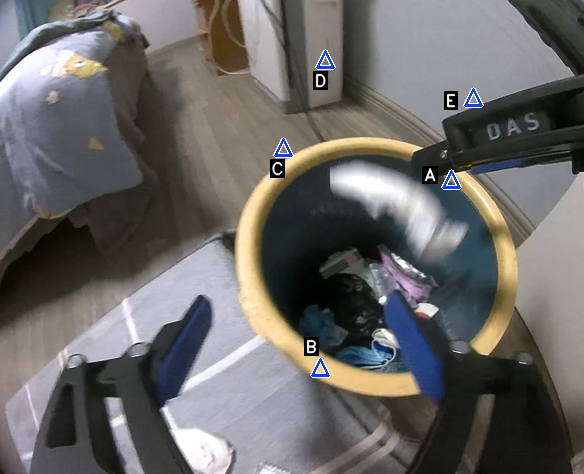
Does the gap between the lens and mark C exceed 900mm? No.
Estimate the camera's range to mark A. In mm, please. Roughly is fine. The depth is 236mm.
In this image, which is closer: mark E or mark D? Mark E is nearer the lens.
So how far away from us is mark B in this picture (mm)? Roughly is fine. I'd say 146mm.
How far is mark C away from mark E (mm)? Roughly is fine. Close to 531mm.
